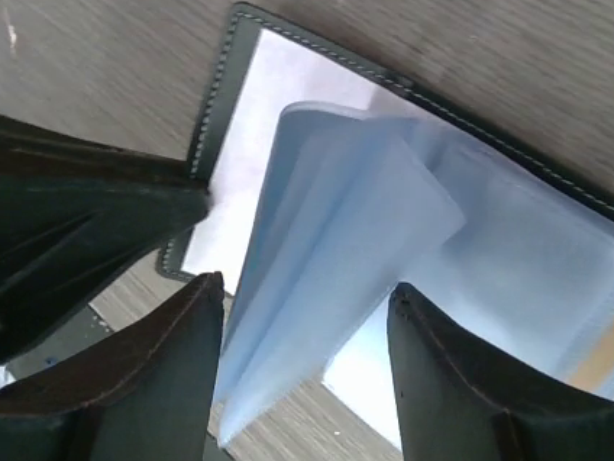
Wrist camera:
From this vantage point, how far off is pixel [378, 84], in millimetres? 158 millimetres
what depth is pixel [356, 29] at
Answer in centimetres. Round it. 17 centimetres
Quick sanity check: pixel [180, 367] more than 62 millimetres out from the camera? Yes
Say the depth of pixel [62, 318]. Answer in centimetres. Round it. 17 centimetres
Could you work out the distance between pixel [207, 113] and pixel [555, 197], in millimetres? 105 millimetres
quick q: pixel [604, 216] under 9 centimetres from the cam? No
